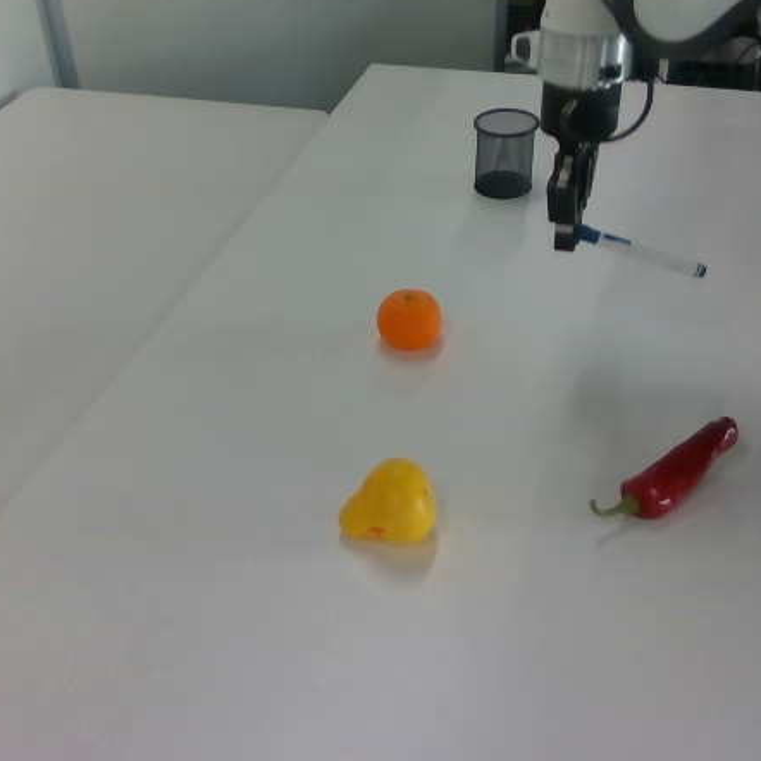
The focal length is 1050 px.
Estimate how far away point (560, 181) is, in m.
1.014
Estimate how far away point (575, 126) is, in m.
1.005
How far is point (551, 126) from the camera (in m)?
1.019
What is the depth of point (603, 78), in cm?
97.3
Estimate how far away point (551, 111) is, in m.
1.012
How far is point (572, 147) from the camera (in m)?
1.015
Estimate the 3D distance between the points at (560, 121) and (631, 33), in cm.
14.8
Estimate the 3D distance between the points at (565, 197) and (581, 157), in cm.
4.2
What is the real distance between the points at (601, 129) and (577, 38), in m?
0.096
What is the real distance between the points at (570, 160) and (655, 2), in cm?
21.1
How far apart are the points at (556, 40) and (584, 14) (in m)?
0.034
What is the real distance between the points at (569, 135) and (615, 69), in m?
0.075
